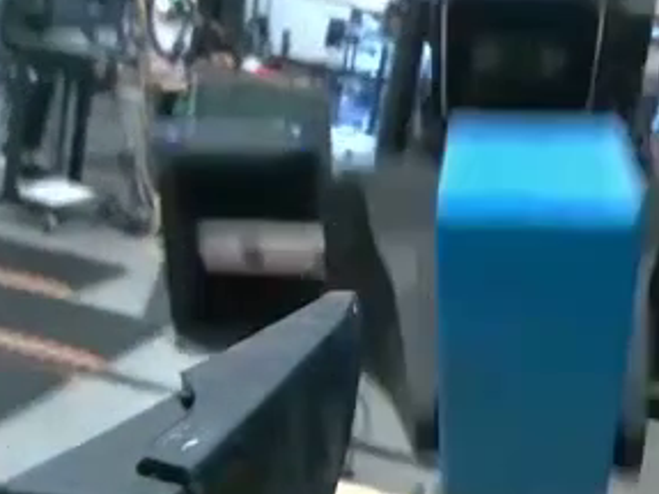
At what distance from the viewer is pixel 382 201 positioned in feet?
0.586

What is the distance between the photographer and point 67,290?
346.4 centimetres

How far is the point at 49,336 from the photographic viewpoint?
9.929 feet

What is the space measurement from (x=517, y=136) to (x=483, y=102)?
0.093 metres

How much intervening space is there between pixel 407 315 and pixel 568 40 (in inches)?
3.76

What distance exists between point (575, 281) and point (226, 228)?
127mm

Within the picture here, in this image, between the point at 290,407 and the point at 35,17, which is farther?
the point at 35,17

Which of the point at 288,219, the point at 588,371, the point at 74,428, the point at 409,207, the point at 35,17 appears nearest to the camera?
the point at 588,371

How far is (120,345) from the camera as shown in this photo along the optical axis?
9.865 feet

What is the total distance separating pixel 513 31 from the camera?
0.627 feet

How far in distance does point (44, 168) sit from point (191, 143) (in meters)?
4.429

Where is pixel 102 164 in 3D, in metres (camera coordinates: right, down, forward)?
(-1.271, -0.488, 4.641)

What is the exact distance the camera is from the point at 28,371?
9.037ft

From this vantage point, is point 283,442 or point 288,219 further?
point 288,219

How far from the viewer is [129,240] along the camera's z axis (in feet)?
13.937

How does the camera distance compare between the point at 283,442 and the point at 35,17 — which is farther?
the point at 35,17

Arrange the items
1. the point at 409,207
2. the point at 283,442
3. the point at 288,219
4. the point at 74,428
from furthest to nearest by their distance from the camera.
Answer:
the point at 74,428, the point at 288,219, the point at 409,207, the point at 283,442

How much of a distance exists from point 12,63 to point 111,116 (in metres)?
0.649

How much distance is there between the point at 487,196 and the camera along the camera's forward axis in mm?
102

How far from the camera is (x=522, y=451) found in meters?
0.121

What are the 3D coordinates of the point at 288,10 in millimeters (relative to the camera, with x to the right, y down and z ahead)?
(-245, -1502, 4794)

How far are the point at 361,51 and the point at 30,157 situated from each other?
6.384 feet

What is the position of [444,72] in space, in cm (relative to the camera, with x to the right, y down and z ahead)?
(3.2, -4.8, 20.2)
